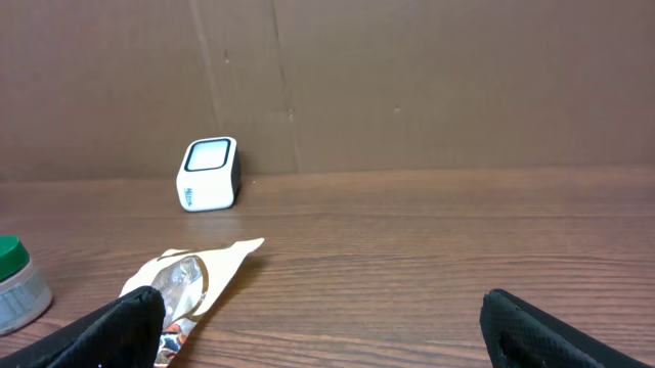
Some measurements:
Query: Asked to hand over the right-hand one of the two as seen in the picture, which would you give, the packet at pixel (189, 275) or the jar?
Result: The packet
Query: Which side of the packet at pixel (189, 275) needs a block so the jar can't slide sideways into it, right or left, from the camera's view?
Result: Left
